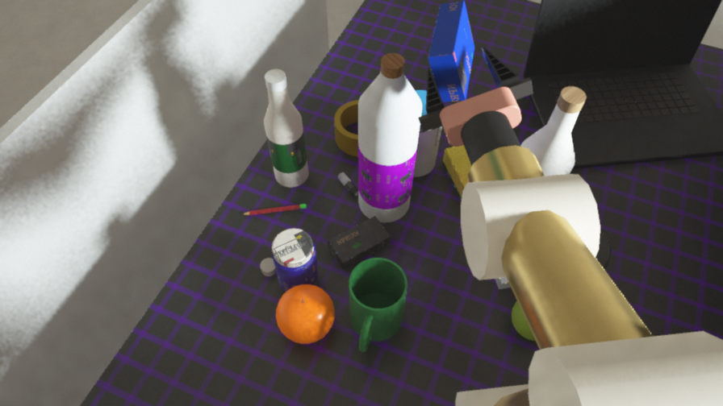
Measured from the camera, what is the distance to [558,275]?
0.39 m

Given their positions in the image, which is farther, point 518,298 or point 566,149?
point 566,149

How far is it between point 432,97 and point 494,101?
0.248 feet

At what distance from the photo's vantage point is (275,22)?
4.240 ft

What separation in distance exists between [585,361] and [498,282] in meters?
0.56

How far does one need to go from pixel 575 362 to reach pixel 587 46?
0.92m

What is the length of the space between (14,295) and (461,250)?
0.69m

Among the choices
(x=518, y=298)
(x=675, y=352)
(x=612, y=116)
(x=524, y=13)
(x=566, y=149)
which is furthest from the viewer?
(x=524, y=13)

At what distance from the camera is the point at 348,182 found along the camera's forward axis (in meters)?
0.95

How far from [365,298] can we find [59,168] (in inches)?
19.68

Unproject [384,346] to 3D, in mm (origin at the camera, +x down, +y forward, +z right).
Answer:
(210, 798, 34)

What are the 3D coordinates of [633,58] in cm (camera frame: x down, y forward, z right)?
(-29.1, 109.7, 54.7)

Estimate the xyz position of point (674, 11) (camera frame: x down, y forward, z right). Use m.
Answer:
(-0.360, 1.027, 0.588)

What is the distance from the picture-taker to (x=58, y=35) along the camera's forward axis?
7.397 ft

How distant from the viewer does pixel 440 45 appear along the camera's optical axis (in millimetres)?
623

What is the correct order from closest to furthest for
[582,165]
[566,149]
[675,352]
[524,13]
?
[675,352]
[566,149]
[582,165]
[524,13]

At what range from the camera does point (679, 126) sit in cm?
102.7

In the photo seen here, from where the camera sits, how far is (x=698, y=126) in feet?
3.37

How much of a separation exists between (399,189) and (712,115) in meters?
0.66

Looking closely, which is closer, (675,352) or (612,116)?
(675,352)

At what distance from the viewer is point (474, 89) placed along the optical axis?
1.10 meters

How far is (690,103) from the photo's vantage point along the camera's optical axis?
105.9cm

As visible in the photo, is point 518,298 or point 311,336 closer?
point 518,298
